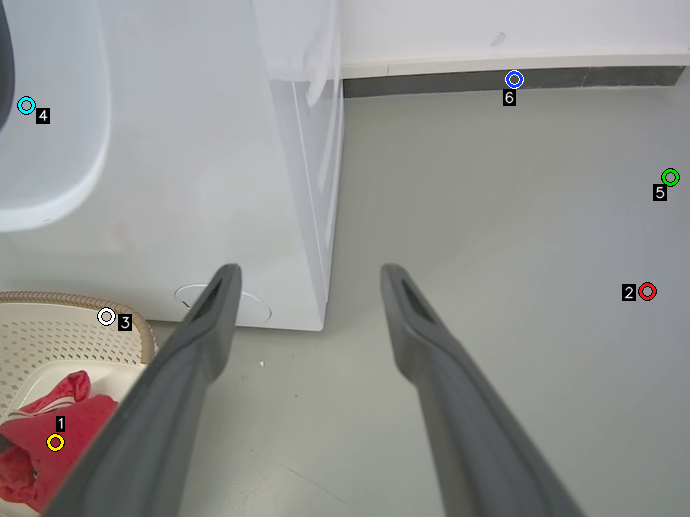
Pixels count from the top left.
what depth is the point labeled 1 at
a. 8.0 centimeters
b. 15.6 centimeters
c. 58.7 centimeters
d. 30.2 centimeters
d
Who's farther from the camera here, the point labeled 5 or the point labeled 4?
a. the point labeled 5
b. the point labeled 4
a
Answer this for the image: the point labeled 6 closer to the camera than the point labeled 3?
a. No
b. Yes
a
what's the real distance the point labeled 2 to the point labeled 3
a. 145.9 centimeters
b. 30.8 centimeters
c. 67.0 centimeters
c
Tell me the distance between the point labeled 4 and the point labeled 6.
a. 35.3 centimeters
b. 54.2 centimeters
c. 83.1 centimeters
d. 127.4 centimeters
c
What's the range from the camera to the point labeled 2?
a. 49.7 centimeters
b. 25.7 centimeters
a
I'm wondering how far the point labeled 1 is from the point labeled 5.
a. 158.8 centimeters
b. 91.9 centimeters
b
